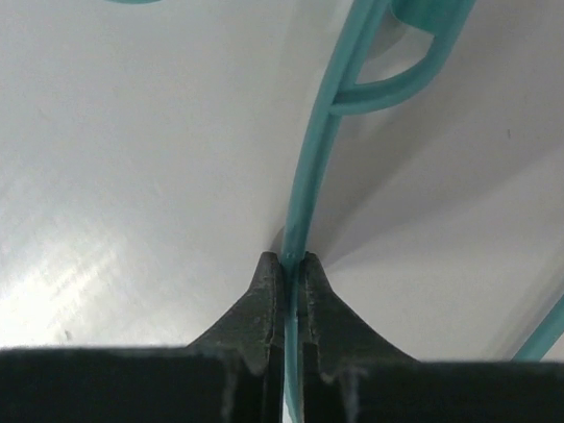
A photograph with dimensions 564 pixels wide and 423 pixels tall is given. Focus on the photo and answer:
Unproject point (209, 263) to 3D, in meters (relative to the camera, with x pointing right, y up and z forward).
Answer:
(-0.025, -0.017, 0.154)

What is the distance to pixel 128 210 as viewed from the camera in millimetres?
148

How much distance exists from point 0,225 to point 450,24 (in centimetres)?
15.5

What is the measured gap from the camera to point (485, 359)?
0.033m

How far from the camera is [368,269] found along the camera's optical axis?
0.149 meters

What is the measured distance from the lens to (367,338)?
82mm

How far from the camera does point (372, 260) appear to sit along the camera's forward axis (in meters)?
0.148

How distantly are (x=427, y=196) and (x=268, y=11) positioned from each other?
0.233 feet

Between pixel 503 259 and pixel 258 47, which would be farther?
pixel 503 259

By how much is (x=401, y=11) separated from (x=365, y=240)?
0.224 ft

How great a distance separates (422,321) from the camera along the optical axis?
0.156 m

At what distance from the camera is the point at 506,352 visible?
0.520ft

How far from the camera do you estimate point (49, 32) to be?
0.127m

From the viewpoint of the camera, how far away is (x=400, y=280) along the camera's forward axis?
0.150 metres

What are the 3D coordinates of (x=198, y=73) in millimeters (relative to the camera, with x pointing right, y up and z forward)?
(-24, 39, 128)

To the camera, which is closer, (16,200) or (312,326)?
(312,326)

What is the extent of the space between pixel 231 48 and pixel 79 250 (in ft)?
0.286

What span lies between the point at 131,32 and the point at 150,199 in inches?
1.97

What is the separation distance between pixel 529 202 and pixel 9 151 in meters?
0.163

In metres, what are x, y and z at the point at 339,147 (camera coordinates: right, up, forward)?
(0.017, 0.019, 0.133)

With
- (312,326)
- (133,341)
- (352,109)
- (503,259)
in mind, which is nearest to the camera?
(312,326)

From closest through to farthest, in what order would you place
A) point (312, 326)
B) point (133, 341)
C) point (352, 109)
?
point (312, 326) < point (352, 109) < point (133, 341)
